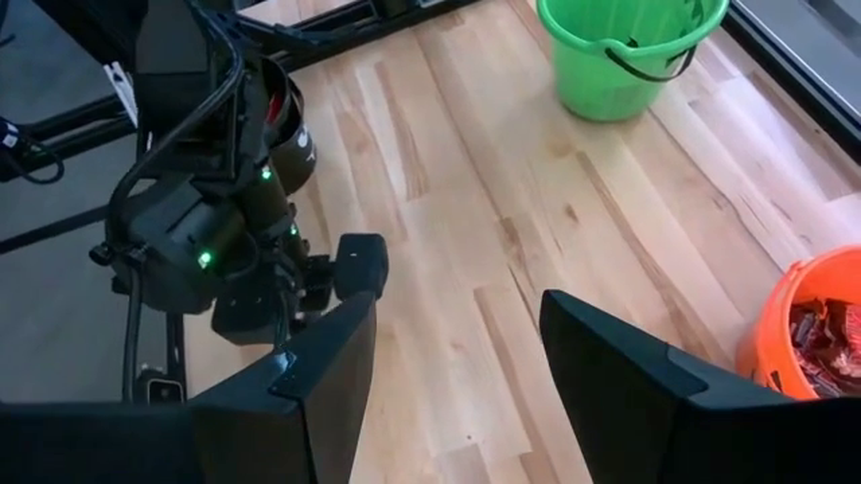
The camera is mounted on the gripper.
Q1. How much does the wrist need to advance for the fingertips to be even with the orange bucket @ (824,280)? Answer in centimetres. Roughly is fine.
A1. about 19 centimetres

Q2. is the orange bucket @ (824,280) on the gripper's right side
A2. yes

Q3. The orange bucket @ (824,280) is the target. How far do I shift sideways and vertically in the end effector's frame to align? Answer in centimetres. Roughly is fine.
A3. right: 28 centimetres and down: 8 centimetres

